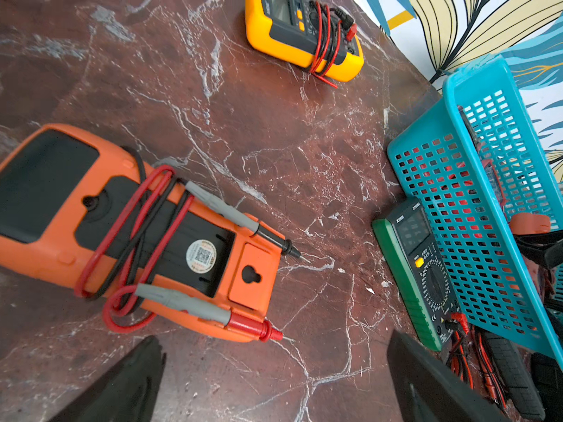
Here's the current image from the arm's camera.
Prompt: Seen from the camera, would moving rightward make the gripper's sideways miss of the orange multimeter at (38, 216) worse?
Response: yes

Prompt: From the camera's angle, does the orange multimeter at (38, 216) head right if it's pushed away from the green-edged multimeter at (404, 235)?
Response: no

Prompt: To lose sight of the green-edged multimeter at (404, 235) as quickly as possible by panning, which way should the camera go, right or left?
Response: left

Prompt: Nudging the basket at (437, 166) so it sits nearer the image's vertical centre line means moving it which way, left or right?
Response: left

